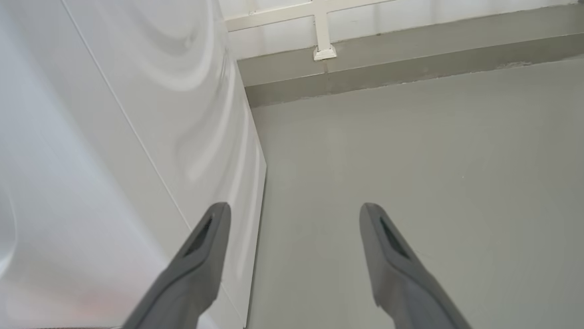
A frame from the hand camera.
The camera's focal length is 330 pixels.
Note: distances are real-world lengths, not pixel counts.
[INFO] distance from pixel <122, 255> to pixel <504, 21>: 1.335 m
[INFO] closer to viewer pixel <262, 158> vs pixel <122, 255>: Pixel <122, 255>
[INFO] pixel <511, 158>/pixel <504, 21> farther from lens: Pixel <504, 21>
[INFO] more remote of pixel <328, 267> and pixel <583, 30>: Pixel <583, 30>
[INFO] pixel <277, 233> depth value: 0.651 m
